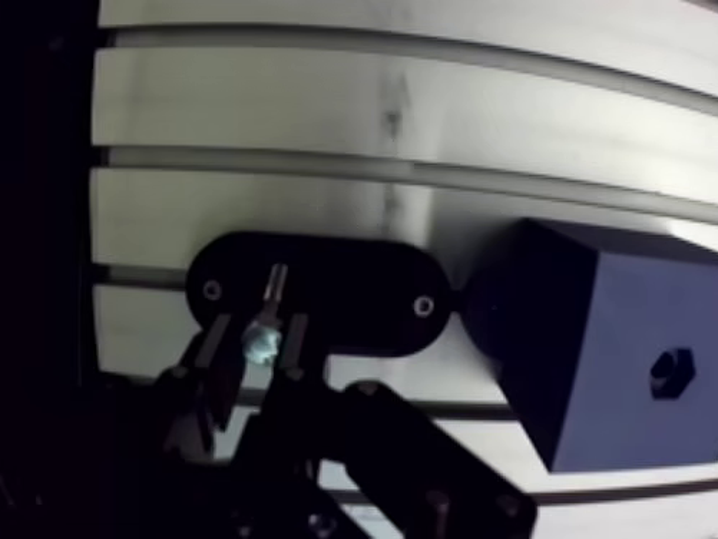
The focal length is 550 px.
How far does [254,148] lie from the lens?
206mm

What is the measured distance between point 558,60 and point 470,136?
52 mm

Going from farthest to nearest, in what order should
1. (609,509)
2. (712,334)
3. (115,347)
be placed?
(609,509), (115,347), (712,334)

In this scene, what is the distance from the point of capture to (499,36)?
19.7 centimetres

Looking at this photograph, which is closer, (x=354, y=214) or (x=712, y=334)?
(x=712, y=334)

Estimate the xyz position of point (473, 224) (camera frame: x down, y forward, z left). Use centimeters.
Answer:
(-1.8, 21.5, -4.5)

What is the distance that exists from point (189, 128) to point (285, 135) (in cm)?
3.8

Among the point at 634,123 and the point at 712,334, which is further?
the point at 634,123

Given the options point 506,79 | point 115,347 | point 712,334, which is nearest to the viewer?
point 712,334

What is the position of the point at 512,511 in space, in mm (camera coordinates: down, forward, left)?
(43, 89, -28)

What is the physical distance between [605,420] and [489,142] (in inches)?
4.43

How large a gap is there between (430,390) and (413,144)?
0.338 feet

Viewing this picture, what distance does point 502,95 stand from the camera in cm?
20.3

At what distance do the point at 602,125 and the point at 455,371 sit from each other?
0.399 ft

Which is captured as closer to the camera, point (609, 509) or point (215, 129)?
point (215, 129)

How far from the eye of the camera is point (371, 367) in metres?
0.228

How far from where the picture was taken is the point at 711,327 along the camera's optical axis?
152 mm

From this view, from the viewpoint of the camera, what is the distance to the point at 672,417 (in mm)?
159

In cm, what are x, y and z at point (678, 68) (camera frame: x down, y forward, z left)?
(-8.9, 19.9, -13.9)

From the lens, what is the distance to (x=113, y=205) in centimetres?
21.0

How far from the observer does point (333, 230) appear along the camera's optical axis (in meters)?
0.214

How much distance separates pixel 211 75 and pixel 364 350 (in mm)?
123

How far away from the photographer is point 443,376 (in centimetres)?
22.9
